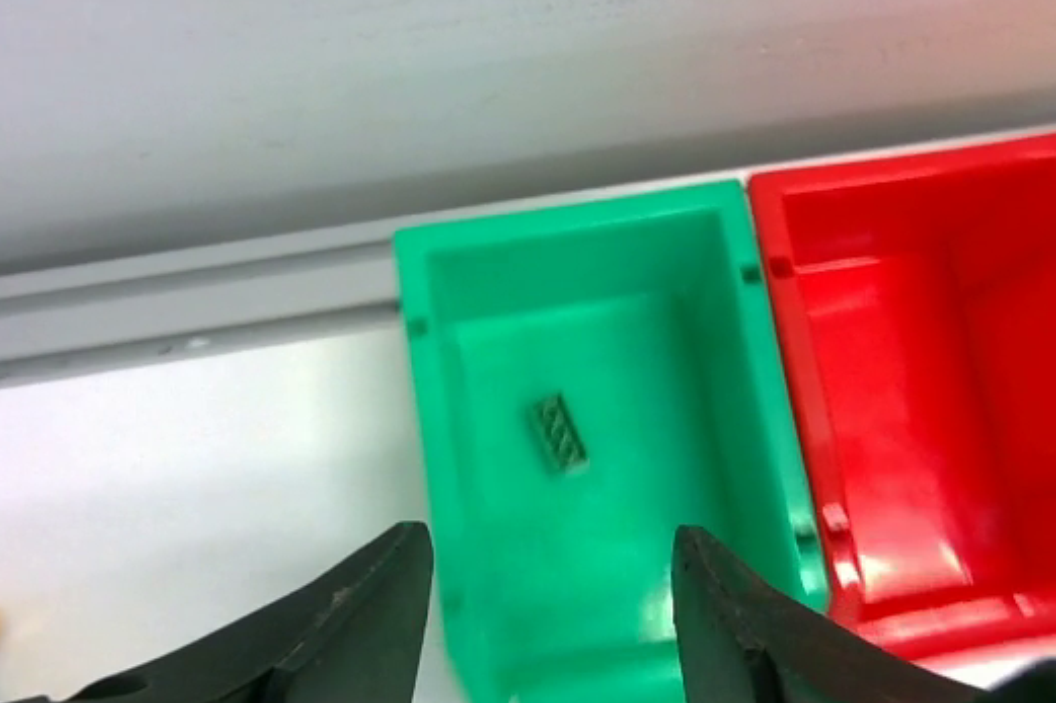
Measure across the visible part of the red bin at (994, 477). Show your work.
Physical span ~ 17.5 cm
Edge pixels: (928, 152), (1022, 637)
Span in the image = sqrt((1022 - 928)**2 + (637 - 152)**2) = 494 px
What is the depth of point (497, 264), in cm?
27.8
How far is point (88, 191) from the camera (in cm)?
34.4
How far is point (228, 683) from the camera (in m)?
0.075
